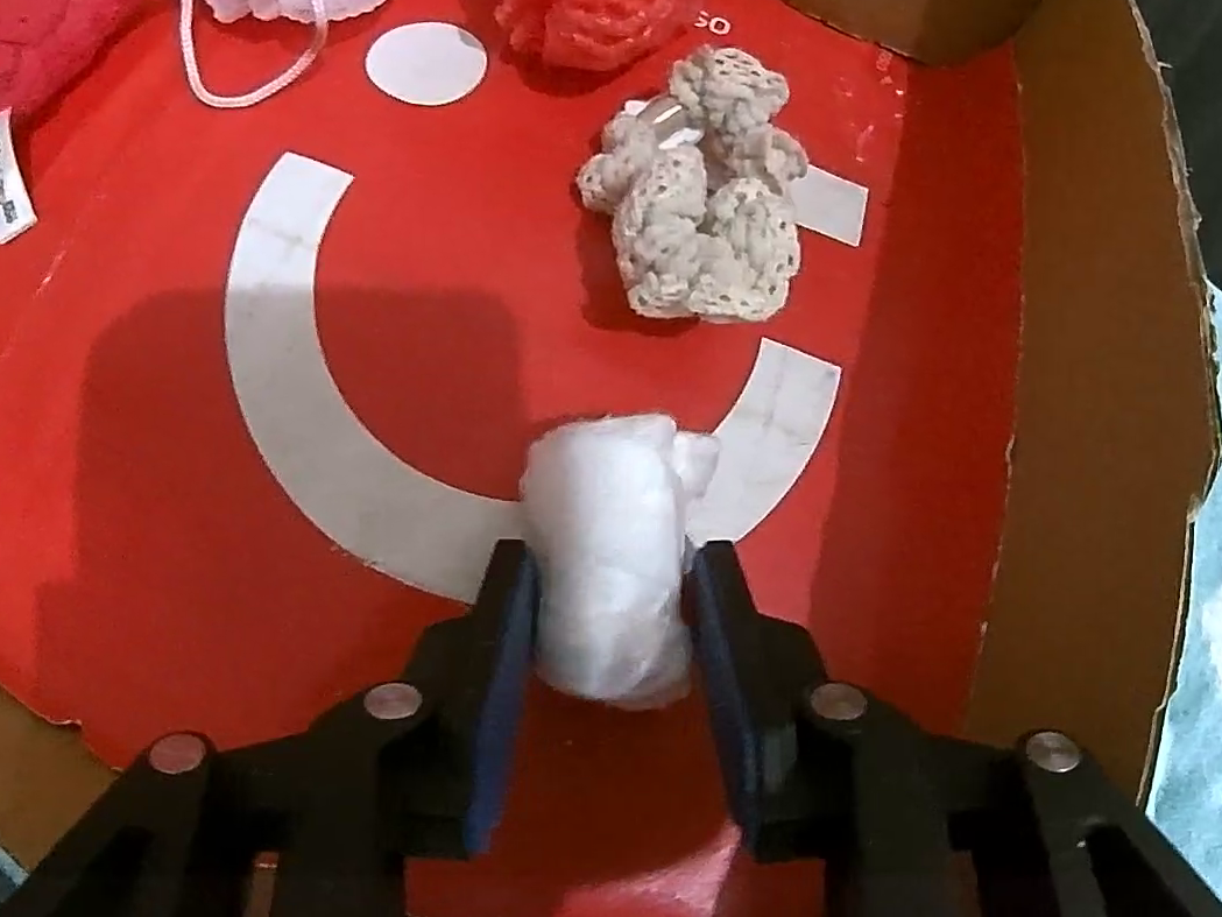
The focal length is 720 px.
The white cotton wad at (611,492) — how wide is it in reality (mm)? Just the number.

25

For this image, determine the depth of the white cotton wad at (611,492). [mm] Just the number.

115

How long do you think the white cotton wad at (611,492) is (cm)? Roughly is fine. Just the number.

5

